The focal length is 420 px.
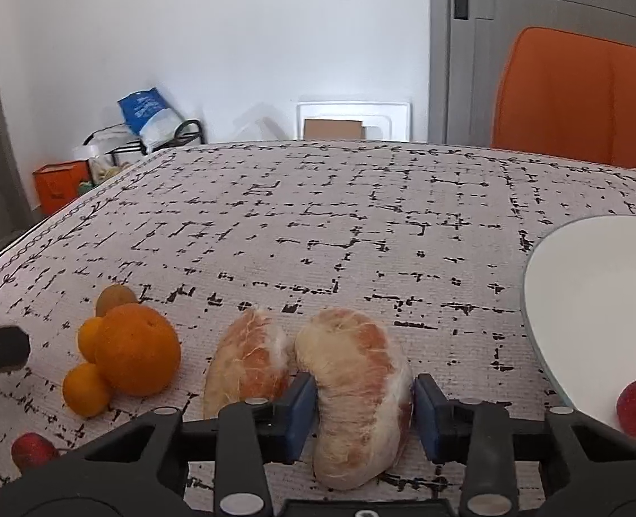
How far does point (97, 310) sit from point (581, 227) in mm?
269

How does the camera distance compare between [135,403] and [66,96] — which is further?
[66,96]

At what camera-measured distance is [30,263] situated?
0.296 m

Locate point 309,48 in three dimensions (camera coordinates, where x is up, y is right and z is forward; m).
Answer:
(0.843, -0.051, 1.555)

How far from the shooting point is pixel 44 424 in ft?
0.533

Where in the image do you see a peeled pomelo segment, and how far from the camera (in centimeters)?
[357, 395], 12.6 centimeters

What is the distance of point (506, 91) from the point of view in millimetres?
547

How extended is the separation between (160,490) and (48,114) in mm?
2701

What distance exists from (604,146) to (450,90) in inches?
39.08

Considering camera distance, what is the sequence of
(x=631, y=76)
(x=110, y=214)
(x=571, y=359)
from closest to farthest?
(x=571, y=359), (x=110, y=214), (x=631, y=76)

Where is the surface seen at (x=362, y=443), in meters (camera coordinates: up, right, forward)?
(-0.054, 0.012, 0.115)

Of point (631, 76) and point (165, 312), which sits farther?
point (631, 76)

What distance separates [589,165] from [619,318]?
280 millimetres

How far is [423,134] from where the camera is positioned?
1.597 m

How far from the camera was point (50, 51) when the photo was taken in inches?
71.44

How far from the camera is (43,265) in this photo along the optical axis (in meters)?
0.287

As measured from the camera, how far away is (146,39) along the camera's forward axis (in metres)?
1.696

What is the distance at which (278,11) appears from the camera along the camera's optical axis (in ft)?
4.919
